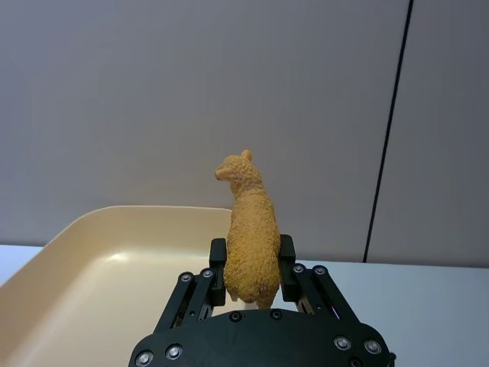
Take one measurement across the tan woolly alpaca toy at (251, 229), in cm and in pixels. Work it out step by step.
Actual size ≈ 2.8 cm
Opposite edges: (228, 231), (278, 227)
Size in pixels = √((278 - 228)² + (231 - 227)²) = 50 px
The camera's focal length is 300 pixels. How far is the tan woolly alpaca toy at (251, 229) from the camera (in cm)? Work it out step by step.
Depth = focal length · actual size / size in pixels = 300 · 2.8 / 50 = 16.8 cm
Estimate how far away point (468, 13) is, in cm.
26.9
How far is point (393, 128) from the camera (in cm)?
32.9
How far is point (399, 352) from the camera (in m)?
0.32
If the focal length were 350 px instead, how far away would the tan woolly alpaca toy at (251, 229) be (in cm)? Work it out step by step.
Depth = focal length · actual size / size in pixels = 350 · 2.8 / 50 = 19.6 cm
